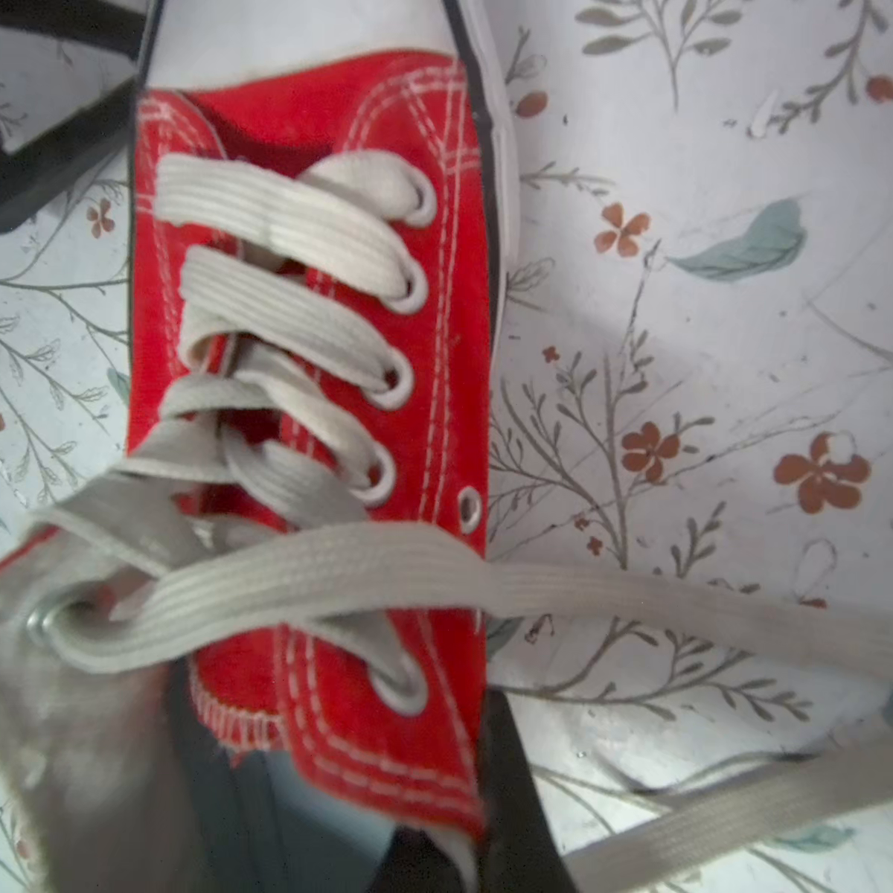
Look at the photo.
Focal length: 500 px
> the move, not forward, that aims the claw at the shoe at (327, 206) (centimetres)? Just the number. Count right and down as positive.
-2.4, -8.3
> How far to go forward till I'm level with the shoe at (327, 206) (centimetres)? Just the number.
2.5
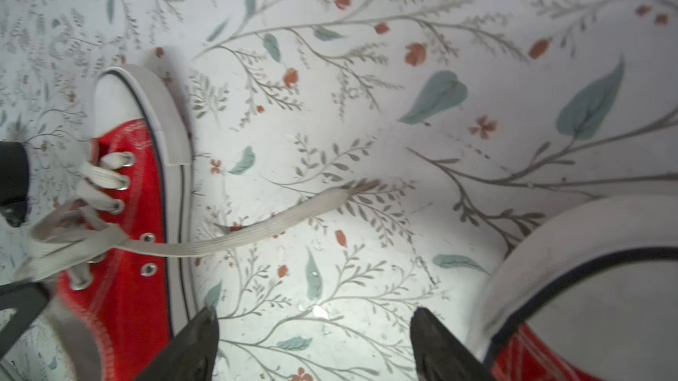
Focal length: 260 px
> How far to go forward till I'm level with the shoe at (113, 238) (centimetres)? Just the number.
6.6
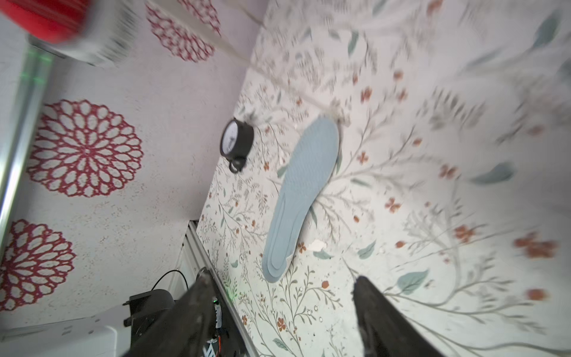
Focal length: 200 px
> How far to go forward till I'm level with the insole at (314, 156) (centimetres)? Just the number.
21.1
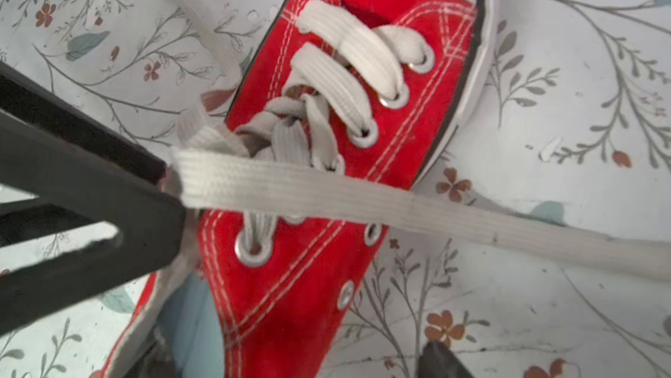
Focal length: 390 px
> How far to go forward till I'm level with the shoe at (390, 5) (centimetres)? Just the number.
8.5
